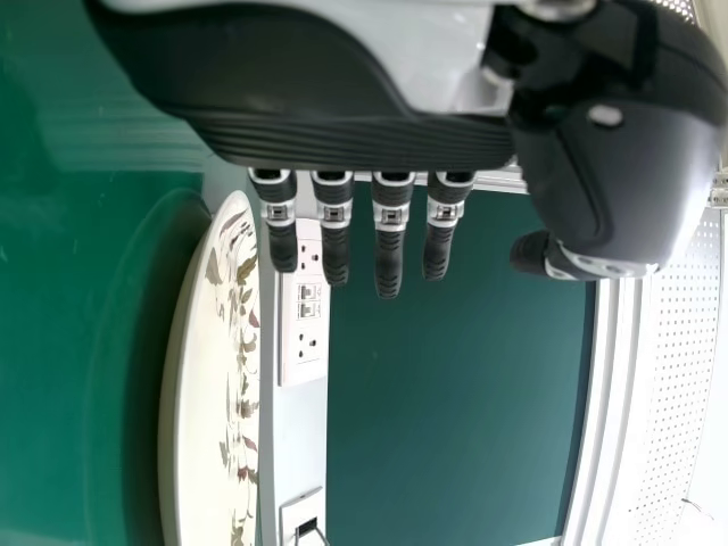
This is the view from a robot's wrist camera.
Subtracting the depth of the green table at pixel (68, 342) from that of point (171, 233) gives 7.0cm.
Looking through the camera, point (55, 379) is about 7.6cm away.
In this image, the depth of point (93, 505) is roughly 8.7cm.
